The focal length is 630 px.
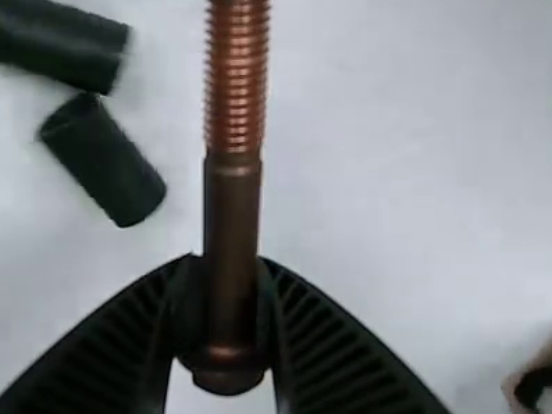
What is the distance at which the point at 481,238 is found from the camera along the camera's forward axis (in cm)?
21.2

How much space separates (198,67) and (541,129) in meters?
0.106

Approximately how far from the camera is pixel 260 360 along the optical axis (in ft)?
0.395

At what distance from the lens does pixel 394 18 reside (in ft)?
0.547

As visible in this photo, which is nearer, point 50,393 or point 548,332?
point 50,393

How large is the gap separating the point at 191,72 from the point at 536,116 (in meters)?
0.104

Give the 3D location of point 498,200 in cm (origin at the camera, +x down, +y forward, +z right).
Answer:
(-0.2, 20.5, 7.2)

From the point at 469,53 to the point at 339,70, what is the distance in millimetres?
37

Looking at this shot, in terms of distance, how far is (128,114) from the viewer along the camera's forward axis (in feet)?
0.549

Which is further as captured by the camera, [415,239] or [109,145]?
[415,239]

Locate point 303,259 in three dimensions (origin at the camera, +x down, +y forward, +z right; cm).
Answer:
(1.7, 20.3, 0.9)

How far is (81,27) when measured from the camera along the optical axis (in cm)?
14.1

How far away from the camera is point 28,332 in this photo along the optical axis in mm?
198

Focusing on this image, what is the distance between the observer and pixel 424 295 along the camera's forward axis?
22.1 centimetres

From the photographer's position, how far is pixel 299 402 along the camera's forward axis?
93mm

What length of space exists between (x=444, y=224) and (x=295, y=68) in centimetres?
7.5

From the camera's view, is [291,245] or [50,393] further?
[291,245]

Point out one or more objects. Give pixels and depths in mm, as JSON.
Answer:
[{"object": "copper bolt", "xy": [234, 132], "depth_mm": 108}]
